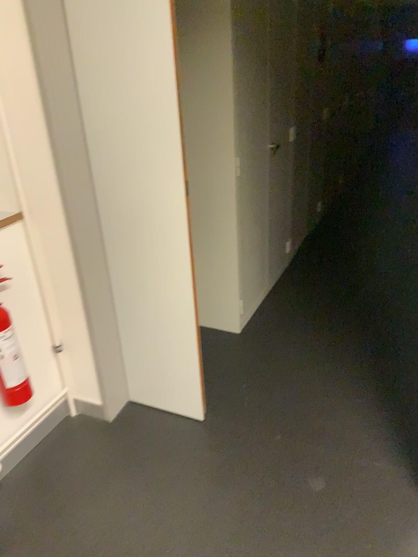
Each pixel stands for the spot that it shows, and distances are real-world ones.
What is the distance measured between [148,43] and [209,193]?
3.32 feet

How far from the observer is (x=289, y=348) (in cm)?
251

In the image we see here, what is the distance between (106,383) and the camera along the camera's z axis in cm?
203

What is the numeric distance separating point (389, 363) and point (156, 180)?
4.98 ft

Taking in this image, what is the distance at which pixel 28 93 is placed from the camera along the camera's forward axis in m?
1.55

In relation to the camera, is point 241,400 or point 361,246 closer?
point 241,400

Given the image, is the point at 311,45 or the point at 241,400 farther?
the point at 311,45

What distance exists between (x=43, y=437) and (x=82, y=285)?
0.72 meters

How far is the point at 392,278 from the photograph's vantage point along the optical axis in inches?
125

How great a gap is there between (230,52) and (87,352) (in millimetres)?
1465

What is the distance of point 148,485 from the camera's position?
1.75 m

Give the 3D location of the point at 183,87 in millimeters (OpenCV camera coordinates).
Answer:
(-120, -882, 2203)

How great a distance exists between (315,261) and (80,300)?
2148 mm

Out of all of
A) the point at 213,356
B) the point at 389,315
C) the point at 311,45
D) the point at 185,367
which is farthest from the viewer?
the point at 311,45

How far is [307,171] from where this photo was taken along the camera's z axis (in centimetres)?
376

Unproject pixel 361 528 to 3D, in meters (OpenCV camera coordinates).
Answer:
(0.51, 0.86, 1.55)

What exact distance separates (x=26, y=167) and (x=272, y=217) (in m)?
1.70

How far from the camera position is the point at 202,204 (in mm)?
2426

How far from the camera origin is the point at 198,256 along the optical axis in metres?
2.58

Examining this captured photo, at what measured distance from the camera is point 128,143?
1.62m

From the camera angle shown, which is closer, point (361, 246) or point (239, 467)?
point (239, 467)

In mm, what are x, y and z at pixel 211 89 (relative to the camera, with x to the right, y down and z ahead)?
(14, -848, 2145)

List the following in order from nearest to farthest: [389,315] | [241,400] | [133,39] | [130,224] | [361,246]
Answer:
[133,39]
[130,224]
[241,400]
[389,315]
[361,246]
